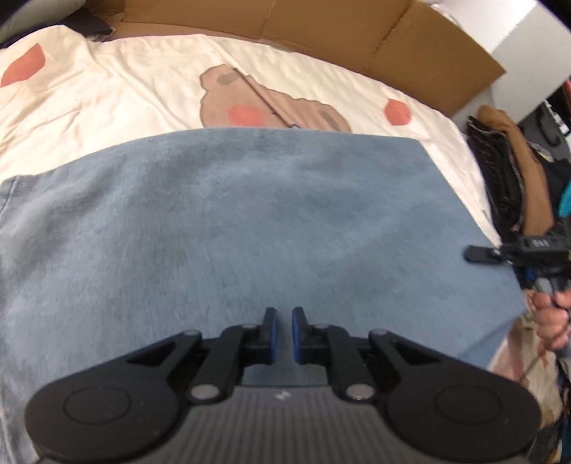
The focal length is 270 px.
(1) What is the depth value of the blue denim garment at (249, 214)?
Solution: Around 0.180 m.
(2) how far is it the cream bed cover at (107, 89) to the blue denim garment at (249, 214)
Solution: The distance is about 0.223 m.
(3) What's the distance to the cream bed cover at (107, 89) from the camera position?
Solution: It's roughly 0.196 m from the lens.
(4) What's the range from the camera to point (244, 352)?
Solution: About 0.088 m.
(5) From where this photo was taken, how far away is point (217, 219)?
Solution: I'd estimate 0.172 m.
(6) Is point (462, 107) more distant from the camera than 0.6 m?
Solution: No.
